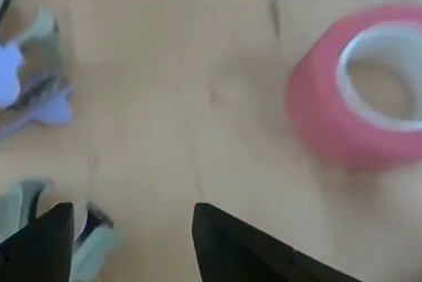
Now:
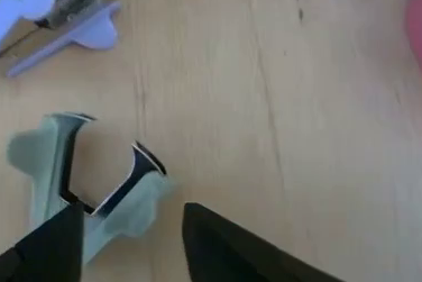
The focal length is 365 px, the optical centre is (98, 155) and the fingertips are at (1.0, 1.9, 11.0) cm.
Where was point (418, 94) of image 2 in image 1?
[302, 159]
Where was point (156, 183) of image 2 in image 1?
[105, 235]
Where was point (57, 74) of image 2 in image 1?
[21, 147]
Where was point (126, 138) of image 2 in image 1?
[81, 198]
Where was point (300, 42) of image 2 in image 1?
[213, 119]
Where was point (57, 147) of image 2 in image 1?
[22, 209]
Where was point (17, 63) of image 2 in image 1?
out of view
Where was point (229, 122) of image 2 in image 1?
[164, 182]
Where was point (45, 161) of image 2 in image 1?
[12, 220]
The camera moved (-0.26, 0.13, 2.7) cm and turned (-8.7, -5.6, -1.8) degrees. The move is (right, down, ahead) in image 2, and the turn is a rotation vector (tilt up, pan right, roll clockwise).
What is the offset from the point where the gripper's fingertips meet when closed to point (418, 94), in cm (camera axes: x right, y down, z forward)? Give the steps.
Same point in image 1: (302, 159)
Lens distortion: small
With the camera's turn undone = (302, 159) rotated by (8.7, 5.6, 1.8) degrees = (355, 109)
Parallax in x = 355 − 418 = -63 px
Pixels from centre = 355 − 98 = 257 px
Depth = (focal length × move right − pixels from centre × move ahead) / parallax = (365 × (-0.26) − 257 × 2.7) / (-63) = (-94.9 − 693.9) / (-63) = -788.8 / (-63) = 12.5 cm
Right of the camera = (x − centre x) × depth / focal length = (418 − 98) × 12.5 / 365 = 11.0 cm
Down from the camera = (y − centre y) × depth / focal length = (94 − 155) × 12.5 / 365 = -2.1 cm
Offset = (right, down, depth) − fingertips = (11.0, -2.1, 12.5) − (1.0, 1.9, 11.0) = (10.0, -4.0, 1.5) cm
Is that point where the fingertips would close? no
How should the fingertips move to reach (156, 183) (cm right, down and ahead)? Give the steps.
Same point in image 1: (105, 235)
Lens distortion: small
With the camera's turn undone = (105, 235) rotated by (8.7, 5.6, 1.8) degrees = (139, 179)
Parallax in x = 139 − 156 = -17 px
Pixels from centre = 139 − 98 = 41 px
Depth = (focal length × move right − pixels from centre × move ahead) / parallax = (365 × (-0.26) − 41 × 2.7) / (-17) = (-94.9 − 110.7) / (-17) = -205.6 / (-17) = 12.1 cm
Right of the camera = (x − centre x) × depth / focal length = (156 − 98) × 12.1 / 365 = 1.9 cm
Down from the camera = (y − centre y) × depth / focal length = (183 − 155) × 12.1 / 365 = 0.9 cm
Offset = (right, down, depth) − fingertips = (1.9, 0.9, 12.1) − (1.0, 1.9, 11.0) = (0.9, -1.0, 1.1) cm
Is that point where the fingertips would close? maybe
